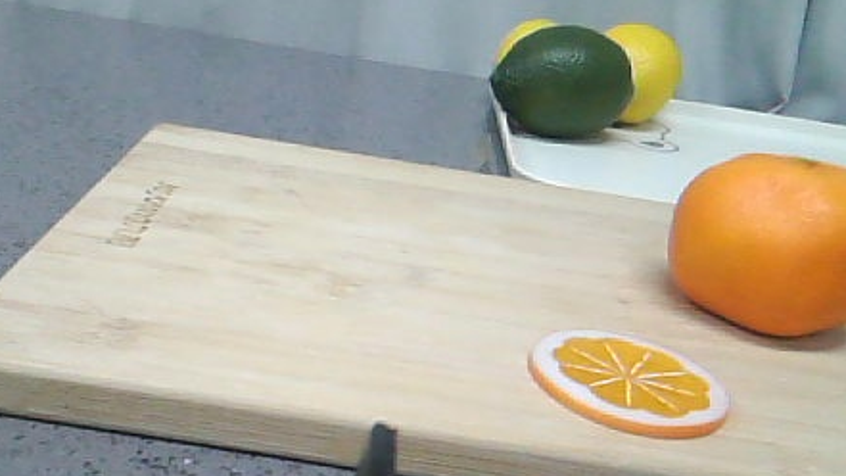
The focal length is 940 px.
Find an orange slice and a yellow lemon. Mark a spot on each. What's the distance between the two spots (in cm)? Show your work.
Orange slice: at (630, 380), depth ≈ 27.9 cm
Yellow lemon: at (645, 66), depth ≈ 61.6 cm
Offset across the image ≈ 22.1 cm
Depth offset = 61.6 - 27.9 = 33.7 cm
Distance = √(offset across the image² + depth offset²) = √(22.1² + 33.7²) = 40.3 cm
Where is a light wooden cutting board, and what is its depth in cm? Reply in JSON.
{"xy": [319, 306], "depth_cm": 30.3}
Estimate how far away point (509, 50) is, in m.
0.586
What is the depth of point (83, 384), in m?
0.247
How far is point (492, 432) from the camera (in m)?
0.251
